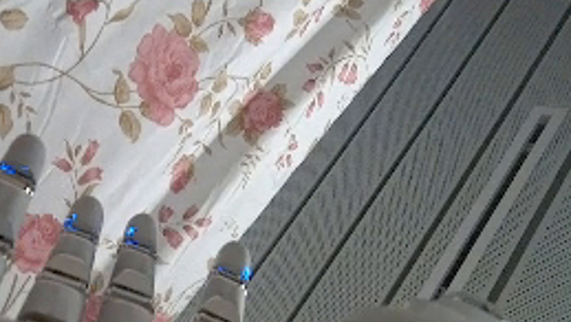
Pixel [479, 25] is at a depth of 203.4 cm.
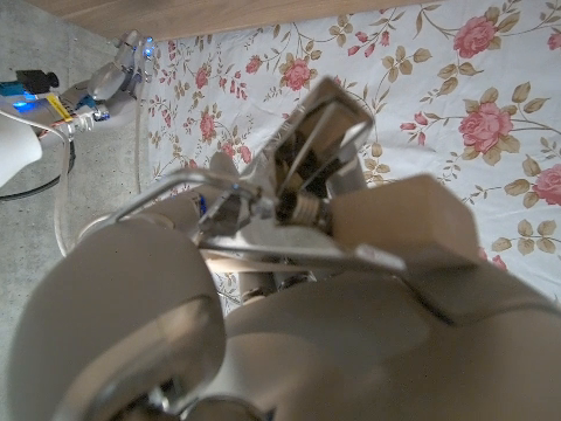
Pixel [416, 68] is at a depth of 43.6 cm.
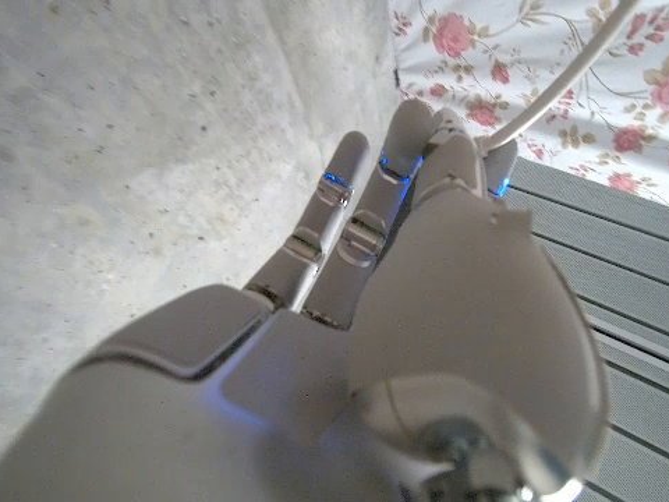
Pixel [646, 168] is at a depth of 52.4 cm.
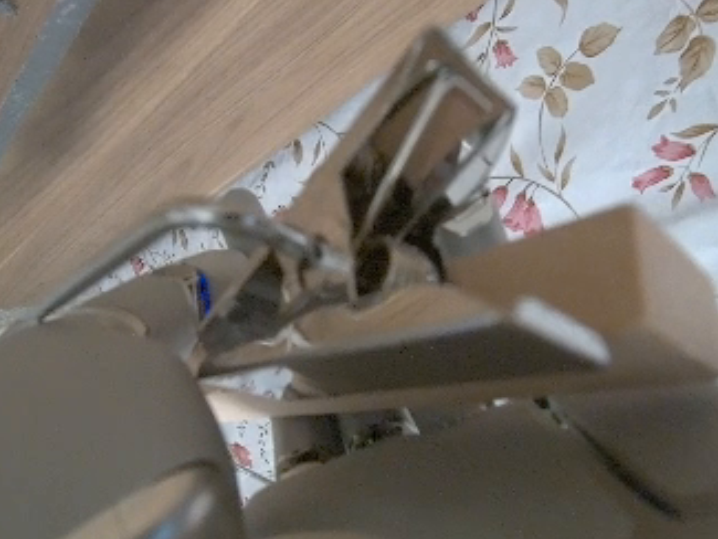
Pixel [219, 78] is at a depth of 38.8 cm.
